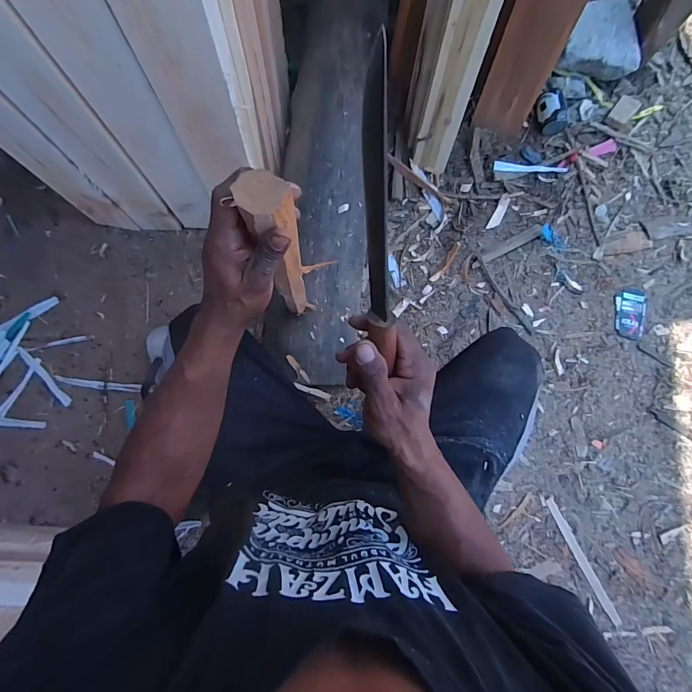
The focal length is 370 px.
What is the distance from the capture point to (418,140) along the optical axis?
2.768 feet

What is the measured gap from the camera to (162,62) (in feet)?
1.54

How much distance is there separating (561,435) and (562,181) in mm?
600

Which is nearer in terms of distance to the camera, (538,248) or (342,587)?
(342,587)

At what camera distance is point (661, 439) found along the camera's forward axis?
2.734 feet

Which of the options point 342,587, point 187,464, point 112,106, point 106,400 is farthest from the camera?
point 106,400

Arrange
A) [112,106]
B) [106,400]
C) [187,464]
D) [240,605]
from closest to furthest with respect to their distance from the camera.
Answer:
[240,605] → [187,464] → [112,106] → [106,400]

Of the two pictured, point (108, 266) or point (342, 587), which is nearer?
point (342, 587)

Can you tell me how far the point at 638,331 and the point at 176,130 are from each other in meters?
1.02

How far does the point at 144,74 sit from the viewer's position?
19.11 inches

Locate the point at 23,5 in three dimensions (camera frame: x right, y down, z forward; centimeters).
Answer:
(-35.3, -37.2, 40.6)

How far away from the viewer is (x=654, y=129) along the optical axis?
3.005 ft

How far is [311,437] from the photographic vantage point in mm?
575

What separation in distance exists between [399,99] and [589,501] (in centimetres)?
101.8

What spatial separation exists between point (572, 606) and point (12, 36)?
86.0 centimetres

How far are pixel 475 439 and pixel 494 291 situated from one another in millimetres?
461

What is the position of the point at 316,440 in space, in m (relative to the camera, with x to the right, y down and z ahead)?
(-0.046, 0.146, 0.574)

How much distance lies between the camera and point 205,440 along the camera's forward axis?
382 millimetres

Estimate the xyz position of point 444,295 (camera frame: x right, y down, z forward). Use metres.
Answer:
(0.231, -0.119, 0.870)

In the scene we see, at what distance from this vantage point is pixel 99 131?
0.59 m

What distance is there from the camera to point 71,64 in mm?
477

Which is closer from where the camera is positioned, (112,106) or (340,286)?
(112,106)

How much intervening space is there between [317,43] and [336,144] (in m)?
0.28
